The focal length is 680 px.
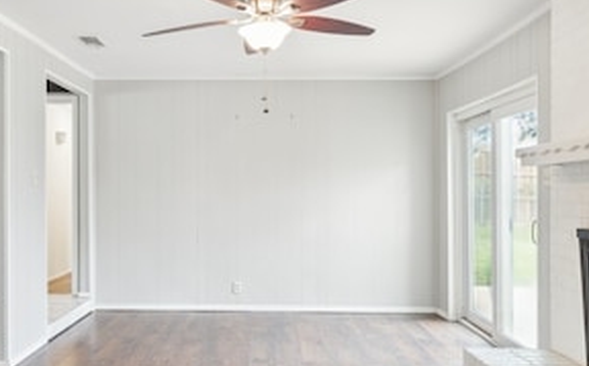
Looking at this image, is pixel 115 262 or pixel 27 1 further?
pixel 115 262

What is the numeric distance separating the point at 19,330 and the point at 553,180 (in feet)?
13.5

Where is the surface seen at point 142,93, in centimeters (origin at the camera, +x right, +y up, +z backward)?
(-158, 95, -755)

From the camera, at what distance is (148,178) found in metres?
7.51

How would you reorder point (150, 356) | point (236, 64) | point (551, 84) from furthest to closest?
point (236, 64)
point (150, 356)
point (551, 84)

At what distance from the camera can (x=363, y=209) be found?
726 centimetres

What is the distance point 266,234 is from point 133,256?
4.70ft

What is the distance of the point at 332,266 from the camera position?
7282 millimetres

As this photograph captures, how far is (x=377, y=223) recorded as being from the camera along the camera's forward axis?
7.25 m

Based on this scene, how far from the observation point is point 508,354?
12.5ft

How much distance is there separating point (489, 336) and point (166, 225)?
3.57 meters

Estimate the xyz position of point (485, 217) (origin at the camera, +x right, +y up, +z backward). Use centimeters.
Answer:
(179, -32, -620)

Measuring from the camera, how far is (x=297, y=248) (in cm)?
732

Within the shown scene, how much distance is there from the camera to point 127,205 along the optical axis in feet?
24.7

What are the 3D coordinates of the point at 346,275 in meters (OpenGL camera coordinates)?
(0.57, -0.98, -7.26)

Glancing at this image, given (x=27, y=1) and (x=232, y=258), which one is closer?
(x=27, y=1)

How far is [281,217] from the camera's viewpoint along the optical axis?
7.34m

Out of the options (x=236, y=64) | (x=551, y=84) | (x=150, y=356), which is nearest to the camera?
(x=551, y=84)

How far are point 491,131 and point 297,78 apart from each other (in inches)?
92.5

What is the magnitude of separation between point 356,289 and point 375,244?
518 millimetres

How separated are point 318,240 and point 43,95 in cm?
296

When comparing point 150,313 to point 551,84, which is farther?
point 150,313

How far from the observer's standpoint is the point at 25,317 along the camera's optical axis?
18.5 ft
